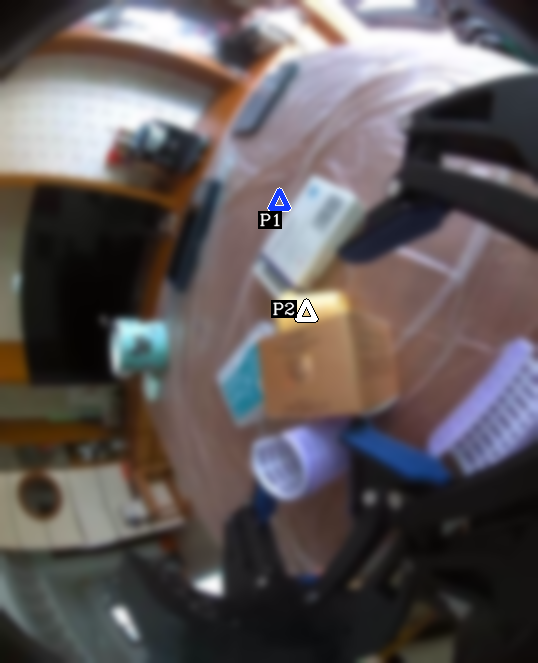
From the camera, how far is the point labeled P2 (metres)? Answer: 0.156
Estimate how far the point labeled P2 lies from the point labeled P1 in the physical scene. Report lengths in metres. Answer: 0.125
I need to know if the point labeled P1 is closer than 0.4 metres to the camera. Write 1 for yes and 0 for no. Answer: 1
